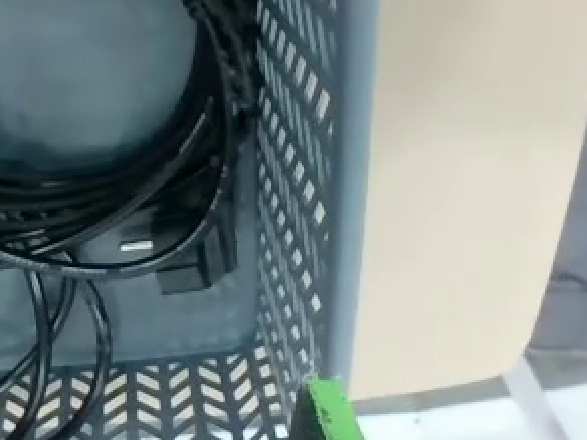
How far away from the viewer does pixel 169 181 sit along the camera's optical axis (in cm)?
28.9

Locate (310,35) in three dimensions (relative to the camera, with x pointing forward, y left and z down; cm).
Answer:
(19.8, -0.5, -5.1)

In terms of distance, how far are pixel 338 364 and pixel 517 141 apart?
0.562 ft

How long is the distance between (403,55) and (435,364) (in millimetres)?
192

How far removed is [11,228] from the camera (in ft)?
0.901

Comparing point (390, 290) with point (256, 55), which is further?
point (390, 290)

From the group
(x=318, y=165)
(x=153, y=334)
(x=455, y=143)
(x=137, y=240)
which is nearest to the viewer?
(x=318, y=165)

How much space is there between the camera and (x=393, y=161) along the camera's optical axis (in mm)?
335

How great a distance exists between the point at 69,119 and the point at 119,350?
0.130m

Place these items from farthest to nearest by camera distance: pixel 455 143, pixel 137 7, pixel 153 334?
pixel 153 334 > pixel 455 143 > pixel 137 7

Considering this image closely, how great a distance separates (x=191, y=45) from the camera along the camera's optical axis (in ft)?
0.926

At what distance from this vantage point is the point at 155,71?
28.5cm

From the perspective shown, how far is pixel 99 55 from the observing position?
0.277m

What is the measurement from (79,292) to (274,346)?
3.82 inches

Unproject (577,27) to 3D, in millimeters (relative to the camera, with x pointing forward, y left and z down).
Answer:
(315, -133, -87)

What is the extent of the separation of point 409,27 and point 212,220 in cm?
11.5

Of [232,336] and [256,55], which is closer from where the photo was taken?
[256,55]

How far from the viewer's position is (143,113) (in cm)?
29.4

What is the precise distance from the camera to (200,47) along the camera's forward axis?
280 millimetres

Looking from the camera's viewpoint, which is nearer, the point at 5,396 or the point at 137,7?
the point at 137,7

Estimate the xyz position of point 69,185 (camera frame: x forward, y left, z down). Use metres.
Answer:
(0.288, 0.091, -0.014)

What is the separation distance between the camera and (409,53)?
307 millimetres
